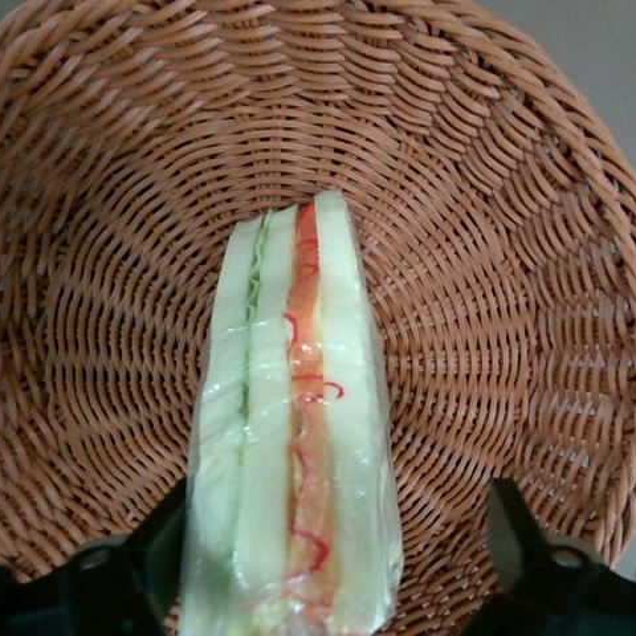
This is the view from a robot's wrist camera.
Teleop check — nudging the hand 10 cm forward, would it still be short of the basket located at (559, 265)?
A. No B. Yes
A
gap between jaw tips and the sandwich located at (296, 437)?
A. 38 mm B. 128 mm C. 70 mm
A
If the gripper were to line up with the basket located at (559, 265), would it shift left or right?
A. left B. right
B
